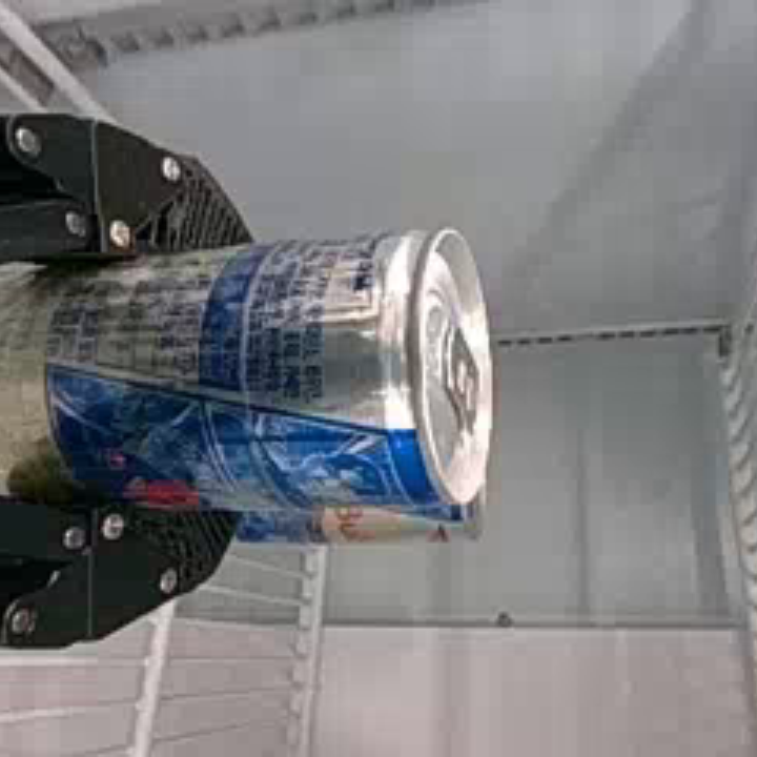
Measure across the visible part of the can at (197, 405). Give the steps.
Physical span ≈ 5.0 cm
Opposite edges: (197, 253), (197, 506)
Apparent span = 506 - 253 = 253 px
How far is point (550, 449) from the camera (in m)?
0.492
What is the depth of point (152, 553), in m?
0.146
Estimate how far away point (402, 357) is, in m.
0.116
